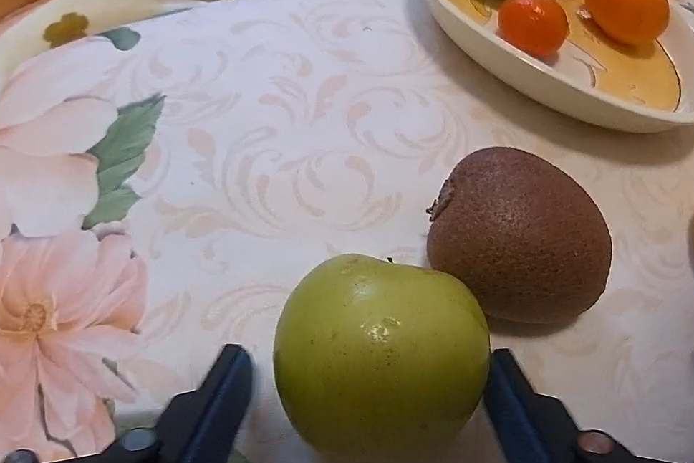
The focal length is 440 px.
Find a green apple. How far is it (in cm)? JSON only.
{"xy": [381, 350], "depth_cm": 8.8}
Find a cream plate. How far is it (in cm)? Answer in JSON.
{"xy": [680, 65], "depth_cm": 22.0}
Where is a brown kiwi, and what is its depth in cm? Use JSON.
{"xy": [516, 231], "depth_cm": 11.8}
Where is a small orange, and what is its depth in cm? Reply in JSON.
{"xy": [628, 4], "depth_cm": 20.0}
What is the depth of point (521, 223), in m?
0.118
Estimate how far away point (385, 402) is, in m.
0.088
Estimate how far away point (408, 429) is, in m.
0.090
